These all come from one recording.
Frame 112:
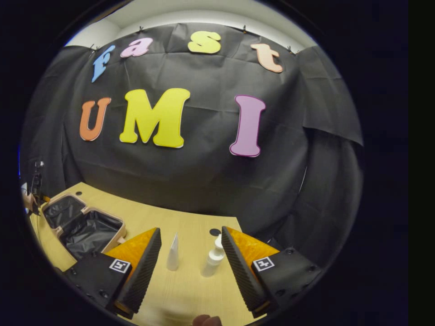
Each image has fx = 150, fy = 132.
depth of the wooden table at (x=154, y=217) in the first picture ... 63.8cm.
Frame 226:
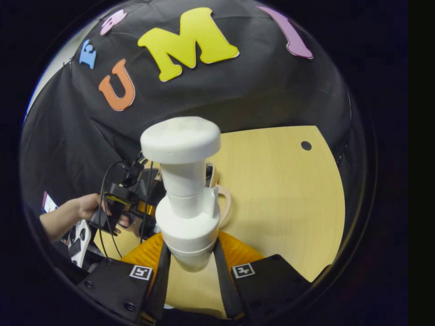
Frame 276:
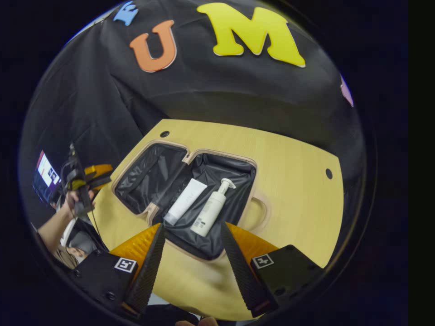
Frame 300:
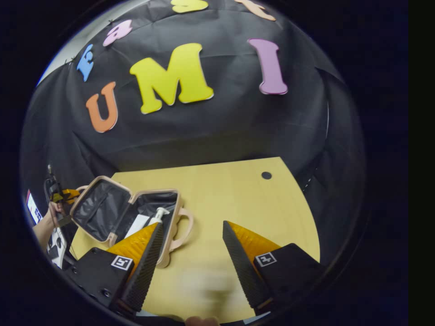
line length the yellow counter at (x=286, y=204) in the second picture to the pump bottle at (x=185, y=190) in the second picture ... 44.3cm.
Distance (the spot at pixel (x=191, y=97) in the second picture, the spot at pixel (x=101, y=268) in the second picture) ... 71.8cm.
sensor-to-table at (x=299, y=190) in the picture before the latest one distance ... 44.4cm.
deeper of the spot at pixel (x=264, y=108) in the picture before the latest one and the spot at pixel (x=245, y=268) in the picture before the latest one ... The spot at pixel (x=264, y=108) in the picture before the latest one.
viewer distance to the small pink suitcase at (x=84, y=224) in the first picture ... 35.7cm.
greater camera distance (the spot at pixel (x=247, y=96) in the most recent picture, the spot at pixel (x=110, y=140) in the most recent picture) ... The spot at pixel (x=110, y=140) in the most recent picture.
